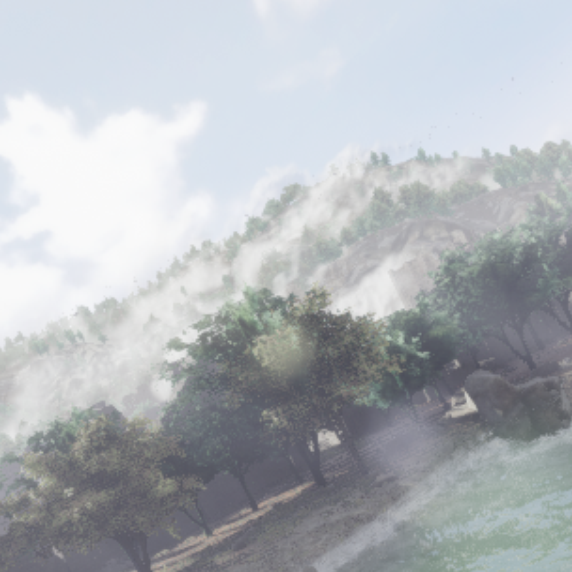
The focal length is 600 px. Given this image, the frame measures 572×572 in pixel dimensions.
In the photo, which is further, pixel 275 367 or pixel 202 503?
pixel 202 503

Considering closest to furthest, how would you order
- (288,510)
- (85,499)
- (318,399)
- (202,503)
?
(85,499) → (288,510) → (318,399) → (202,503)

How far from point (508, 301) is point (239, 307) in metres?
22.7

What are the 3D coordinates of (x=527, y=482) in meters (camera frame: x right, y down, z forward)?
(11.02, 8.99, 25.42)

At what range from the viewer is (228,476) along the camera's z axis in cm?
4572

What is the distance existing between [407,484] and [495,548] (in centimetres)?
1019

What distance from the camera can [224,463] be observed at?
36.6 meters

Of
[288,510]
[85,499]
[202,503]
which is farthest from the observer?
[202,503]

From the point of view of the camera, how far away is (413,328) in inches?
1720

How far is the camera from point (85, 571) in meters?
36.7

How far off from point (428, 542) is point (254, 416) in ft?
49.1

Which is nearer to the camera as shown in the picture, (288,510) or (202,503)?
(288,510)

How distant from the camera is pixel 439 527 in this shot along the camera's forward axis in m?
23.4

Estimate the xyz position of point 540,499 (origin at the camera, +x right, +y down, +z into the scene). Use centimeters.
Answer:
(1054, 884, 2291)

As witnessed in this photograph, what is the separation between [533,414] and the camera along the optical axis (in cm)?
3607

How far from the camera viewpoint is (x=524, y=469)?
1073 inches

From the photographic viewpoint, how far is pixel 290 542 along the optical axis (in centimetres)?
2646

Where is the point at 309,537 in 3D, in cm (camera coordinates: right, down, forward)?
(111, 1182, 2653)

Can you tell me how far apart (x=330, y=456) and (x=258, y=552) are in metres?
21.8

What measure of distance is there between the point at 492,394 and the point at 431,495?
11.1 metres

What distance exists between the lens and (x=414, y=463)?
3318 centimetres

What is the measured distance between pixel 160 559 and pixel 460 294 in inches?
1162
